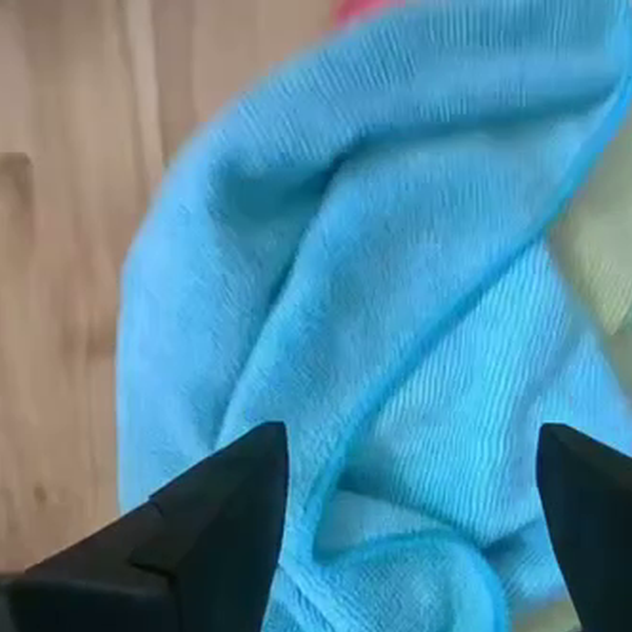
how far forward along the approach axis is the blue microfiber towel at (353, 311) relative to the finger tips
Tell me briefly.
7.0 centimetres forward.
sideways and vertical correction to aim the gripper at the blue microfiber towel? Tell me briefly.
Approximately 1.3 centimetres left and 0.6 centimetres up.
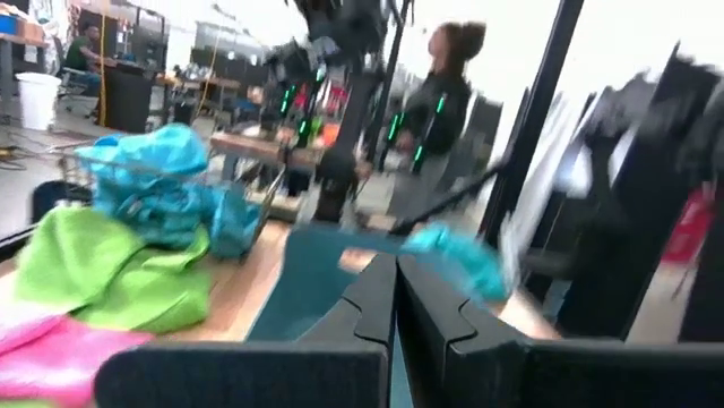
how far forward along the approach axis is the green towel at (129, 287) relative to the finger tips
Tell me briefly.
25.7 centimetres forward.
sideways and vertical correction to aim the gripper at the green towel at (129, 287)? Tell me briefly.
Approximately 27.7 centimetres left and 17.0 centimetres down.
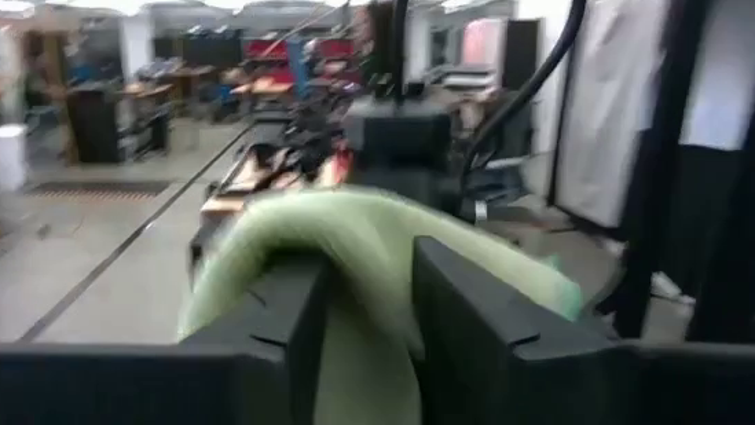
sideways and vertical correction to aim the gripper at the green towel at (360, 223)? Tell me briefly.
Approximately 0.4 centimetres left and 1.3 centimetres up.
